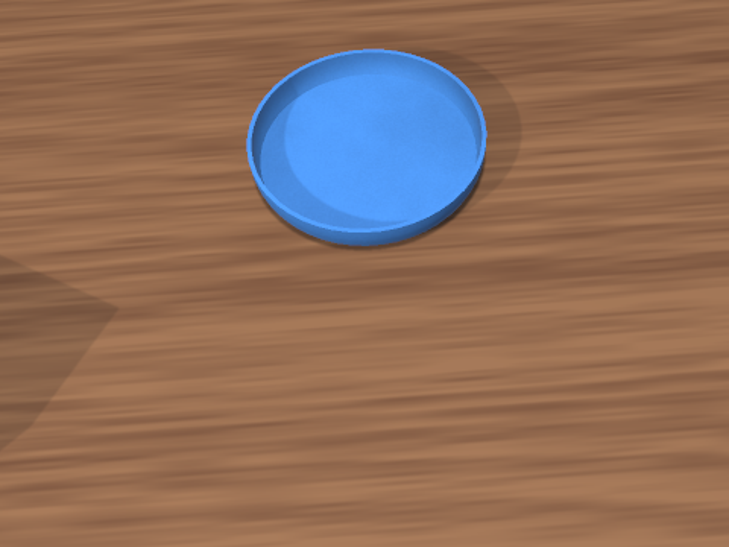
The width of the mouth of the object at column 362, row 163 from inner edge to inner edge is 0.070m.
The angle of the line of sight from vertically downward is 34 deg.
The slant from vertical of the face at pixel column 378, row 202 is 90 deg.
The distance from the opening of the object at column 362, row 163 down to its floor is 0.008m.
